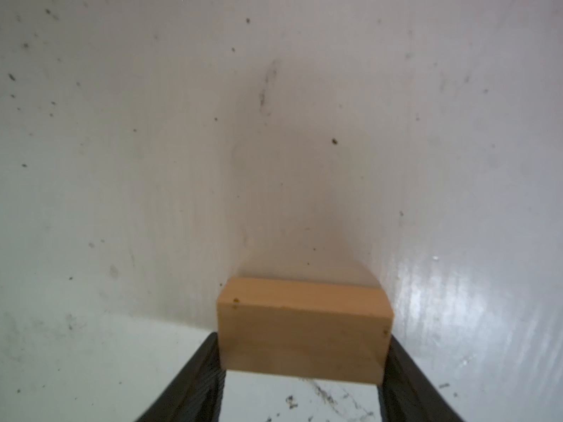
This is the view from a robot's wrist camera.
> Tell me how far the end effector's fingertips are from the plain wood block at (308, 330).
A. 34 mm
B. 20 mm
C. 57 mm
B
